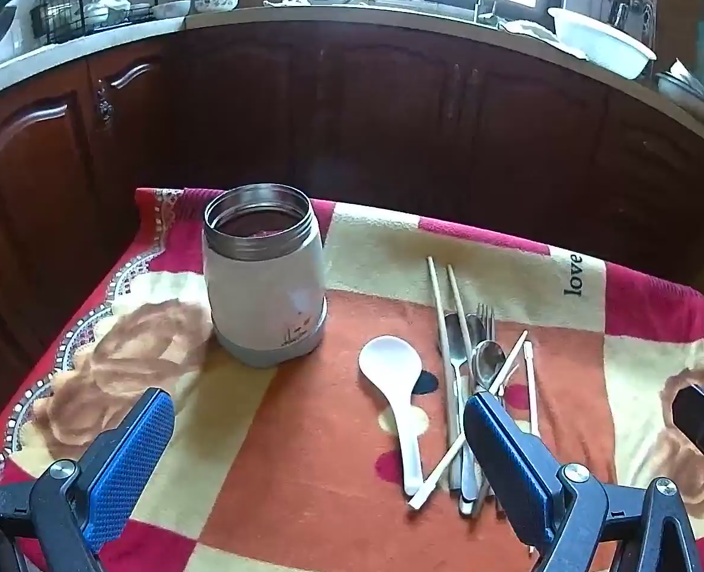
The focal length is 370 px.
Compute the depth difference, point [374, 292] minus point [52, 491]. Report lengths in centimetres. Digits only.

32.9

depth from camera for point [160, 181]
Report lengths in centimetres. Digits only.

98.2

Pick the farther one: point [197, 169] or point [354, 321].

point [197, 169]

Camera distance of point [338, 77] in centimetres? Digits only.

89.5

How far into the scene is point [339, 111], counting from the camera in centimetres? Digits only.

96.4

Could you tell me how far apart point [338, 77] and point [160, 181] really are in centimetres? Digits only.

60.8

